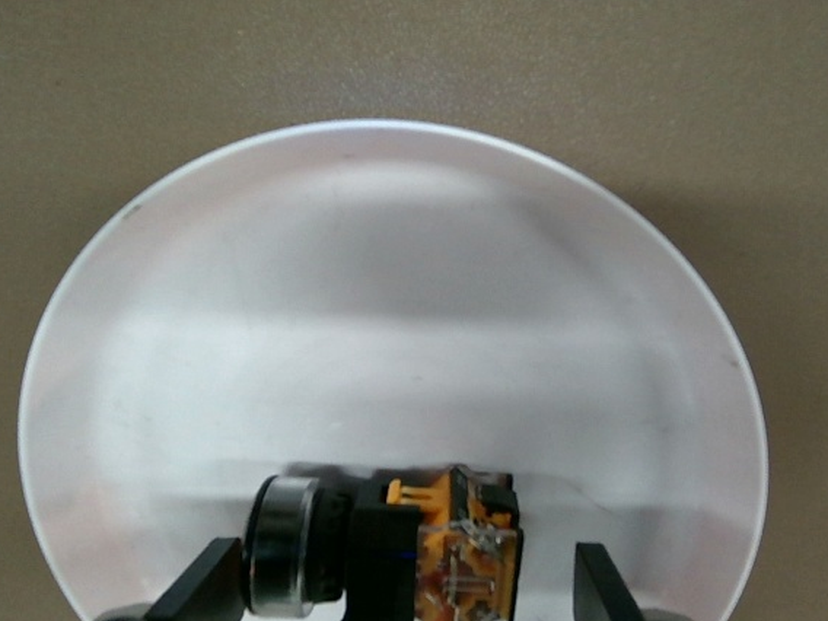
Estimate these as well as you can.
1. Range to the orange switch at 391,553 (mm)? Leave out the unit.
135
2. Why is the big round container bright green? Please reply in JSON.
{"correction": "The round container isn't green; it is white."}
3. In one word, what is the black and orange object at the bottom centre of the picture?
Switch
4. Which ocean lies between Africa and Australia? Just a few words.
The Indian Ocean
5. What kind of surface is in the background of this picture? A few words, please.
A plain brown surface
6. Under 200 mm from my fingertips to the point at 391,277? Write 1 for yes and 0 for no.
1
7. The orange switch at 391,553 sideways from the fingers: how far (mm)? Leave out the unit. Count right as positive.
-4
